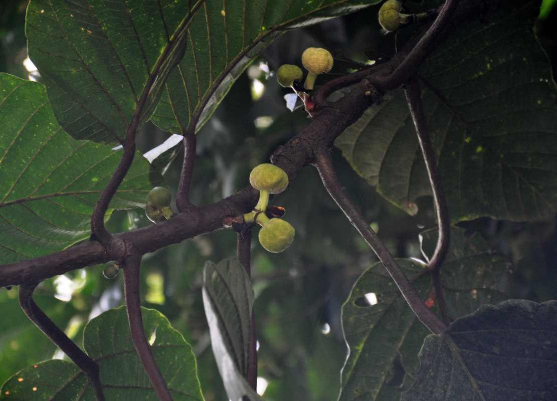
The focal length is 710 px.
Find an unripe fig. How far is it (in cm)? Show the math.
Pixel: (267, 182)
Endpoints: (258, 210), (272, 165)
Apparent span = √((272 - 258)² + (210 - 165)²) = 47 px
Physical span ≈ 2.7 cm
Depth = focal length · physical span / apparent span = 710 · 2.7 / 47 = 40.8 cm
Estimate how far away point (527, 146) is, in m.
0.552
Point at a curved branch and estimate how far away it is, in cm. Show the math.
Pixel: (436, 191)
Endpoints: (416, 78), (447, 324)
Apparent span = √((447 - 416)² + (324 - 78)²) = 248 px
Physical span ≈ 17.0 cm
Depth = focal length · physical span / apparent span = 710 · 17.0 / 248 = 48.7 cm
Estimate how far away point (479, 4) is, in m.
0.507
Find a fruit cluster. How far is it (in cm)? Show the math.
Pixel: (272, 225)
Endpoints: (264, 163), (275, 252)
Apparent span = √((275 - 264)² + (252 - 163)²) = 90 px
Physical span ≈ 5.1 cm
Depth = focal length · physical span / apparent span = 710 · 5.1 / 90 = 40.2 cm
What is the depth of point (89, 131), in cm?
42.4
